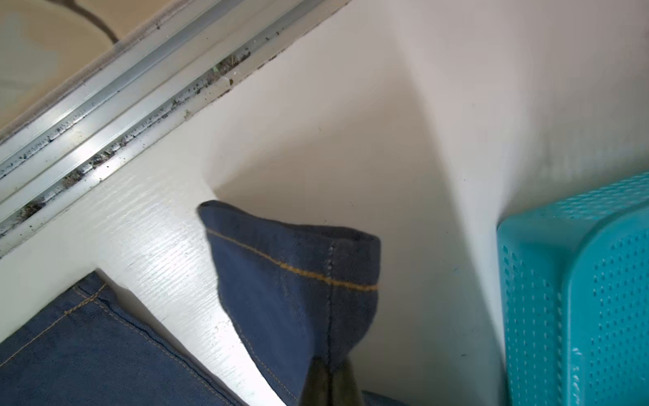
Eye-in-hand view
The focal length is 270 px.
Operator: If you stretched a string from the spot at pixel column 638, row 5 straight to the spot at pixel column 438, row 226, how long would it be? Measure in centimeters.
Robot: From the spot at pixel column 638, row 5 to the spot at pixel column 438, row 226 it is 23 cm.
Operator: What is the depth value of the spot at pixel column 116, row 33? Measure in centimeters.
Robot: Looking through the camera, the spot at pixel column 116, row 33 is about 21 cm away.
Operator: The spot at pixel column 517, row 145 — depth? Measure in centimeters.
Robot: Relative to the camera, the spot at pixel column 517, row 145 sits at a depth of 23 cm.
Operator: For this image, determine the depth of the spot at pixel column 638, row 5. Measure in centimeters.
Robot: Relative to the camera, the spot at pixel column 638, row 5 sits at a depth of 22 cm.
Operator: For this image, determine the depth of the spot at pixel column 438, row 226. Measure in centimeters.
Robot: The spot at pixel column 438, row 226 lies at roughly 24 cm from the camera.
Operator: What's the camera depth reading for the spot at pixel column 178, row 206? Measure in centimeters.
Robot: The distance between the lens and the spot at pixel column 178, row 206 is 21 cm.
